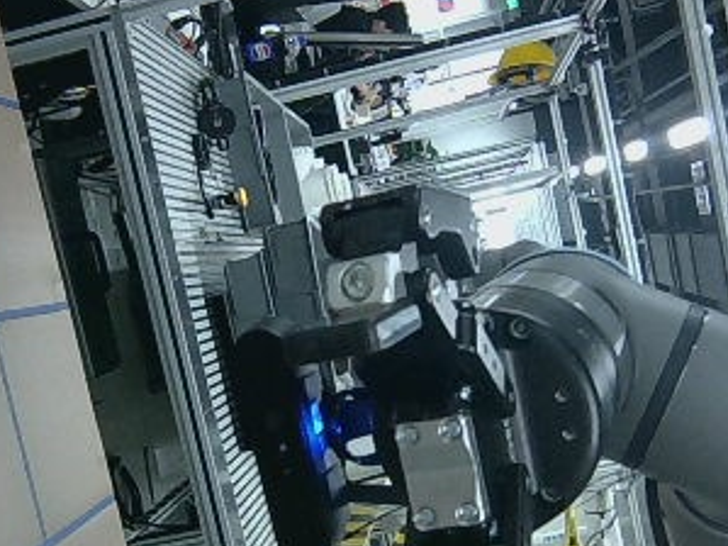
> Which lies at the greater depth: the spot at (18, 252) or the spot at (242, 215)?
Of the spot at (18, 252) and the spot at (242, 215), the camera is farther from the spot at (242, 215).
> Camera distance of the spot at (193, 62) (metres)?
The depth at the spot at (193, 62) is 2.50m.
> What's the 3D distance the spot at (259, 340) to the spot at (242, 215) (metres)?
The estimated distance from the spot at (242, 215) to the spot at (259, 340) is 2.33m.
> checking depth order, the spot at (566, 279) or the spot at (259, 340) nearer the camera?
When the spot at (566, 279) and the spot at (259, 340) are compared by distance to the camera, the closer is the spot at (259, 340).
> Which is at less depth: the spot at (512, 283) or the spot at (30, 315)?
Comparing the spot at (512, 283) and the spot at (30, 315), the smaller distance from the camera belongs to the spot at (512, 283).
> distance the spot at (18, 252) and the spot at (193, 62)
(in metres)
The spot at (18, 252) and the spot at (193, 62) sit about 1.33m from each other.
